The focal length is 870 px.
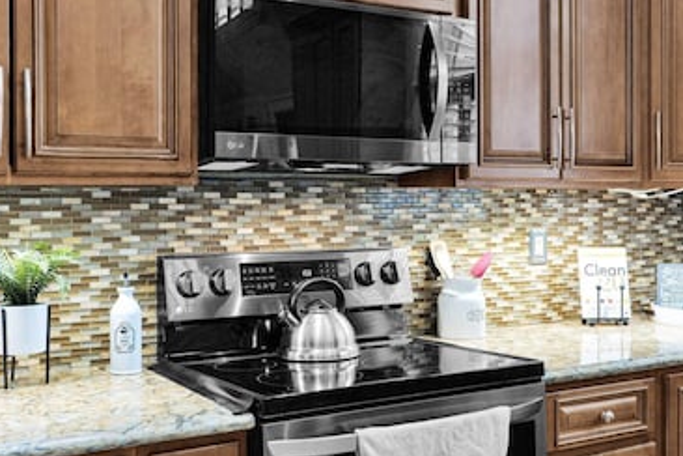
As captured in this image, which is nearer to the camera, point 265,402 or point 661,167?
point 265,402

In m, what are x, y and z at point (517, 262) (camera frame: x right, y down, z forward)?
(0.59, 0.12, 2.90)

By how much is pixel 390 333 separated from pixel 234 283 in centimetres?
51

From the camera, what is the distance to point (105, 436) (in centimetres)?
159

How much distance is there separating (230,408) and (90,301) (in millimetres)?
635

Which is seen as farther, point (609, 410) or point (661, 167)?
point (661, 167)

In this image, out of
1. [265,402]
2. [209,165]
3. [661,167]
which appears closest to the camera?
[265,402]

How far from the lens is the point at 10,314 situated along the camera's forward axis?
1920 millimetres

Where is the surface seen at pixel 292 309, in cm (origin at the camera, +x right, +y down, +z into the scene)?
(-13, 21, 228)

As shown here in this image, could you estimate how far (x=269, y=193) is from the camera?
2.46 metres

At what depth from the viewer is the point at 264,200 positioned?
2.45m

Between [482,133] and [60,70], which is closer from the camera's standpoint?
[60,70]

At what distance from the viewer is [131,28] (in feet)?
6.42

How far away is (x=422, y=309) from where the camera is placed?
107 inches

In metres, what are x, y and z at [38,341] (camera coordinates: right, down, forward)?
(-0.67, 0.25, 1.96)

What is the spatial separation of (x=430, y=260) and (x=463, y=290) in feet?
0.56

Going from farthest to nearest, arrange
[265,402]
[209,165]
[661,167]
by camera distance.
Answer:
[661,167] → [209,165] → [265,402]

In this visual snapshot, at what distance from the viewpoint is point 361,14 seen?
2.17m

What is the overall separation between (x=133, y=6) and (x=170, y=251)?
668 mm

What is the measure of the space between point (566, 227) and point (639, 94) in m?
0.53

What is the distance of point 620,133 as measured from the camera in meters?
2.68

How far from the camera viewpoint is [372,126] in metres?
2.20

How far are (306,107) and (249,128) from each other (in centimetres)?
16
